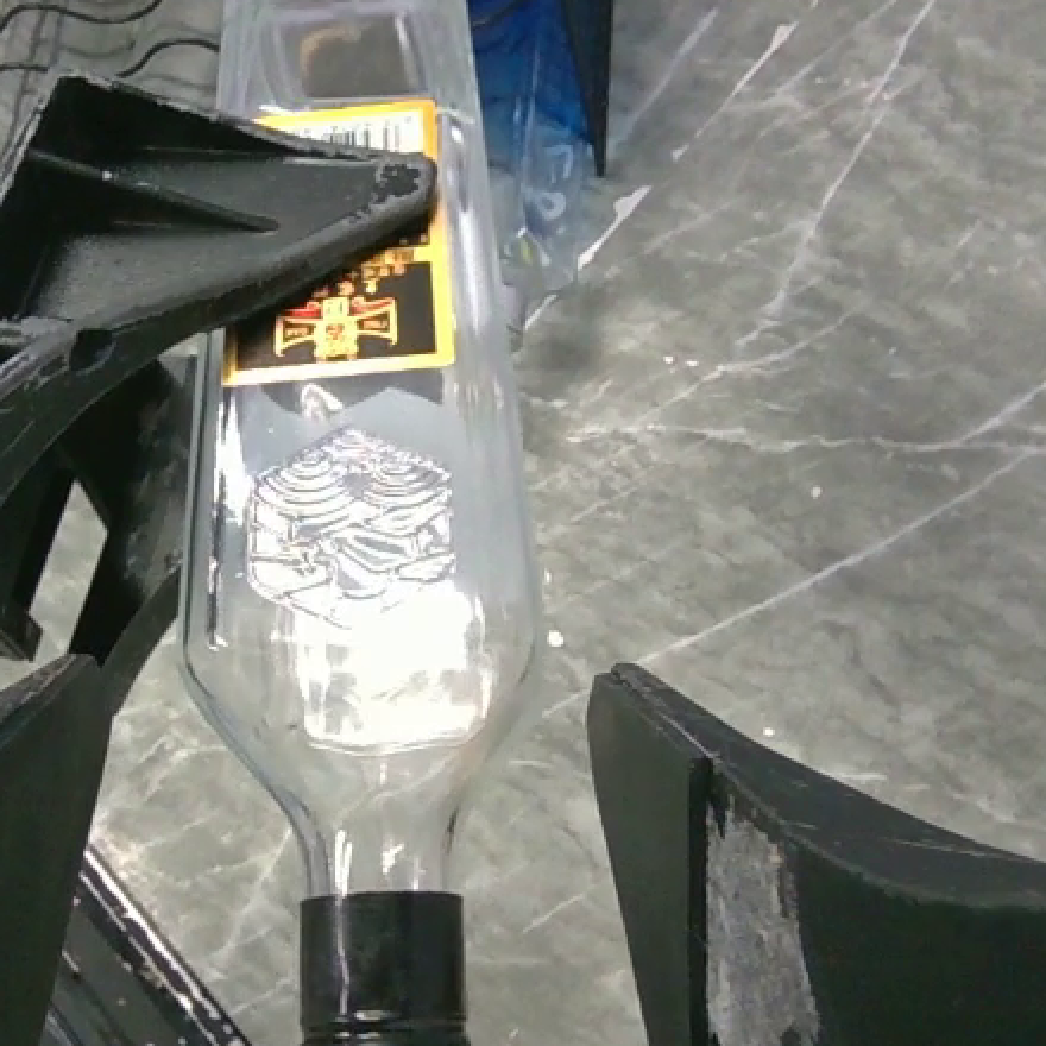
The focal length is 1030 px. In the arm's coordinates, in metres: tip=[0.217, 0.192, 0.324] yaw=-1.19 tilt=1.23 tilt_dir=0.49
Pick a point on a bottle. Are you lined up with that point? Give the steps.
Bottle: at (360, 578)
Where the gripper would land if it went straight down: (400, 711)
Error right in the picture ≈ -0.006 m
Error up in the picture ≈ 0.024 m
Picture right, in the arm's axes = (cos(yaw), sin(yaw)) = (cos(-1.19), sin(-1.19)) = (0.372, -0.928)
Picture up, in the arm's axes = (-sin(yaw), cos(yaw)) = (0.928, 0.372)
Move = error right · picture right + error up · picture up = -0.006 · (0.372, -0.928) + 0.024 · (0.928, 0.372) = (0.020, 0.014) m
New position = tip + move = (0.217, 0.192) + (0.020, 0.014) = (0.237, 0.206) m
Distance to move = √(0.020² + 0.014²) = 0.024 m
Lined up (within 0.02 m)? 0.024 ≥ 0.02, so no
